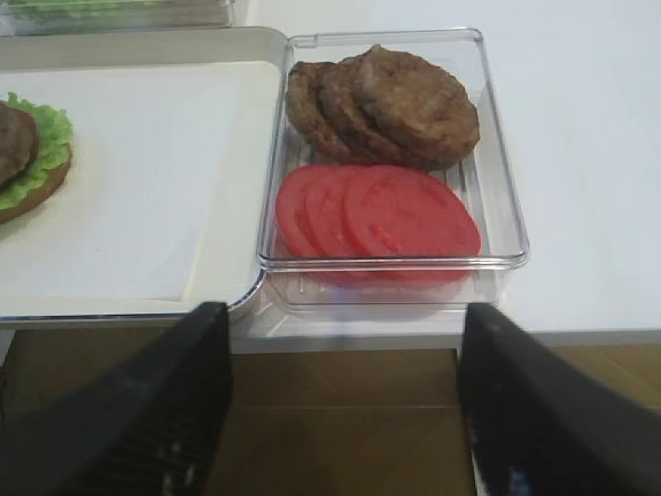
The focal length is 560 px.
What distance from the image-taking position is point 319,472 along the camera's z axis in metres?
1.080

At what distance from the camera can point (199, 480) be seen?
109 millimetres

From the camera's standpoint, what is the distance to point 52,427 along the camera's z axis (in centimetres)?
7.1

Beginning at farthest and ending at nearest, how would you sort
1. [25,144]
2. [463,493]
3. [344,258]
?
1. [463,493]
2. [25,144]
3. [344,258]

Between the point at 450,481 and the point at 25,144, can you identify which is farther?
the point at 450,481

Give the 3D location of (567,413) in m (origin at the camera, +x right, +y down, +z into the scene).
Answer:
(0.031, 0.022, 0.074)

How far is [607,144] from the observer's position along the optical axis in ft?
1.222

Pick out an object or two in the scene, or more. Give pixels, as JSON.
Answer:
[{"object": "clear box", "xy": [499, 199]}]

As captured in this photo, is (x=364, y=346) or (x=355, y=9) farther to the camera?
(x=355, y=9)

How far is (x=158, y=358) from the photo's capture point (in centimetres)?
9.2

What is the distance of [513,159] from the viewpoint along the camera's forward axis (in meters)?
0.371

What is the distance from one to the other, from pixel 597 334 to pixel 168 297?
0.771 ft

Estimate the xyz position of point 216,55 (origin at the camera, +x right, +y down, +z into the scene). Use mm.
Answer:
(-90, -152, 443)

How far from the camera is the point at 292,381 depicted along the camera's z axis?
119.0 centimetres

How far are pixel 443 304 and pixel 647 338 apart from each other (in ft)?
0.356

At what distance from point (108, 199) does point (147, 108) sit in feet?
0.293

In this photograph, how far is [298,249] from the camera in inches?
11.55

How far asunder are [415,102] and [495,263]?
0.125 meters
